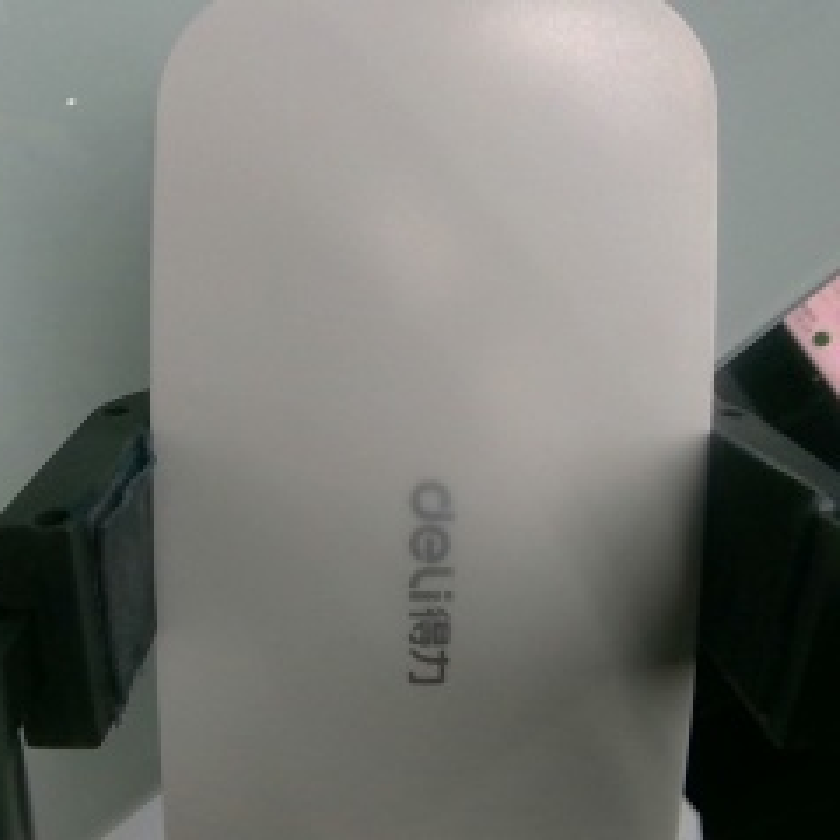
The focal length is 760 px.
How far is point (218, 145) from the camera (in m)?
0.09
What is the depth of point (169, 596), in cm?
9.0
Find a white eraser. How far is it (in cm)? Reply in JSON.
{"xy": [428, 421], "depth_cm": 8.7}
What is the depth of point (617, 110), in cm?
8.5
